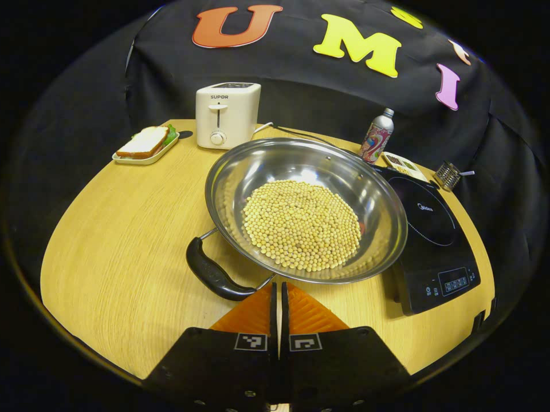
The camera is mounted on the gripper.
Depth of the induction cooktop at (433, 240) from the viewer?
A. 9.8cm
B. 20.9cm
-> B
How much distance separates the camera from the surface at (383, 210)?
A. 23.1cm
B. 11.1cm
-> A
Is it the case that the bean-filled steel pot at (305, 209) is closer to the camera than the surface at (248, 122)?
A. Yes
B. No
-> A
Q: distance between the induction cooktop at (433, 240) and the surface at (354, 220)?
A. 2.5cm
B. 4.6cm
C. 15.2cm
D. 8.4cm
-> C
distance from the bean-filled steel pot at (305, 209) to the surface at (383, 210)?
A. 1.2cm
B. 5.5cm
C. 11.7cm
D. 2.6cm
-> C
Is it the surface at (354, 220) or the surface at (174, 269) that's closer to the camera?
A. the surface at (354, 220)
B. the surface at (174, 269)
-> B
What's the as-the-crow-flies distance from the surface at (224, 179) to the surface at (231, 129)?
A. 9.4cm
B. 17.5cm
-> B
